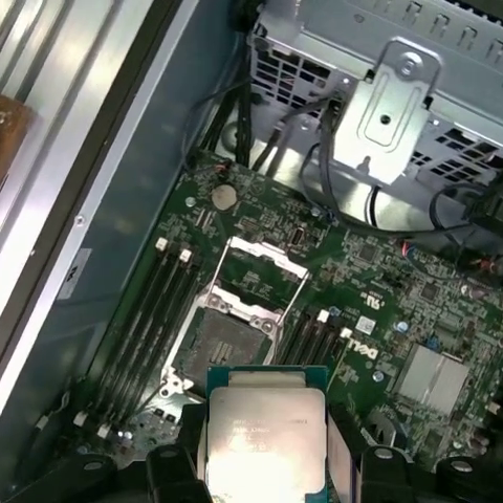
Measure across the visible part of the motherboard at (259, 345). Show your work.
Actual size ~ 30.7 cm
Opposite edges: (126, 286), (485, 445)
Size in pixels = sqrt((485 - 126)**2 + (445 - 286)**2) = 393 px
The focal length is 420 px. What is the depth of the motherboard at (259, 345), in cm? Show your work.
Distance from the camera = focal length * actual size / size in pixels = 420 * 30.7 / 393 = 32.8 cm
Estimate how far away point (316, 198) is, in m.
0.339
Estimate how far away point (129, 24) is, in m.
0.360
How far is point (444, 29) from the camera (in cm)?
25.5
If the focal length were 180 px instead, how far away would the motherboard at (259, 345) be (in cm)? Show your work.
Distance from the camera = focal length * actual size / size in pixels = 180 * 30.7 / 393 = 14.1 cm
